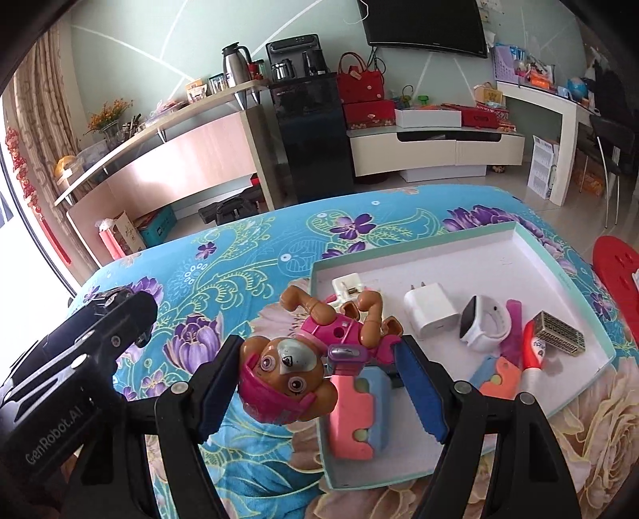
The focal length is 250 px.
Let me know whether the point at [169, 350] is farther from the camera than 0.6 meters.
No.

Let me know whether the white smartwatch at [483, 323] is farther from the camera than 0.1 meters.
Yes.

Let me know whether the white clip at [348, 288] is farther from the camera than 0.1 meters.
Yes.

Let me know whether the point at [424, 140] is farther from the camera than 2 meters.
No.

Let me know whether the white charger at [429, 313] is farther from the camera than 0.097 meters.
Yes.

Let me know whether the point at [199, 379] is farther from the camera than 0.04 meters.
Yes.

